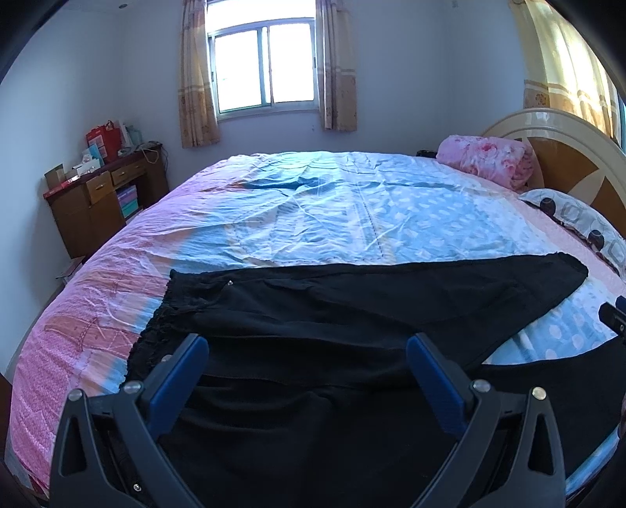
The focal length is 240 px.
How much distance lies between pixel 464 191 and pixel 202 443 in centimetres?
96.1

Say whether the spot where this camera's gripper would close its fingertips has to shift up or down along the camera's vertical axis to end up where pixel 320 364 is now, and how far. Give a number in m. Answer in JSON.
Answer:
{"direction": "down", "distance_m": 0.059}

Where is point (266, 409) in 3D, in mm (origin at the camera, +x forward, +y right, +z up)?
(186, -36, -127)

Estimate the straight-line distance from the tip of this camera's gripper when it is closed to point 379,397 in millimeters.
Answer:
116

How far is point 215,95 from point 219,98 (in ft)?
0.325

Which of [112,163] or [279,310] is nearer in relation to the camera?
[279,310]

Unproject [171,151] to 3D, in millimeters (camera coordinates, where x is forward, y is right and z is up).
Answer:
(1950, -1371, 1180)

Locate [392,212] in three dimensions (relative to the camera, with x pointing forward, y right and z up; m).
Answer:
(0.537, 0.207, 0.132)

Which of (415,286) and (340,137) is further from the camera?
(340,137)

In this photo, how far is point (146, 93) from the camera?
1531 millimetres

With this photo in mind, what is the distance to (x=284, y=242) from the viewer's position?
44.2 cm

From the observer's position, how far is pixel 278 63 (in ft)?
5.324

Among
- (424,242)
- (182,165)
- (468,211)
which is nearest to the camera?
(424,242)

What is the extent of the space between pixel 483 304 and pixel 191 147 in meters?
2.503

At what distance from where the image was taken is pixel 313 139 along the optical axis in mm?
1984

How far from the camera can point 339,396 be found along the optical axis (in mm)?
186

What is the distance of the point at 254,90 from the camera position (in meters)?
1.774

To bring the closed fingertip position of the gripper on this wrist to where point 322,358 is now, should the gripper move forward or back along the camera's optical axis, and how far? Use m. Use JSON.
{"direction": "forward", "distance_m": 0.093}

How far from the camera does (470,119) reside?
4.474ft

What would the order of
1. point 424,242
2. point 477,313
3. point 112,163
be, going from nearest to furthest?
point 477,313, point 424,242, point 112,163

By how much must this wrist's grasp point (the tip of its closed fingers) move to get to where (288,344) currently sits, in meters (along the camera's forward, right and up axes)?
(0.101, -0.017, -0.042)

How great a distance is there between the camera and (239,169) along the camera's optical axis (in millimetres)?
959

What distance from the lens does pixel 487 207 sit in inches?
23.07

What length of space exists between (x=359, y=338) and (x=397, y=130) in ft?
7.484

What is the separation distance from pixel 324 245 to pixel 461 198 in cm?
56.0

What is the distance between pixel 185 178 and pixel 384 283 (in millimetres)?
2442

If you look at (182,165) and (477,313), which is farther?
(182,165)
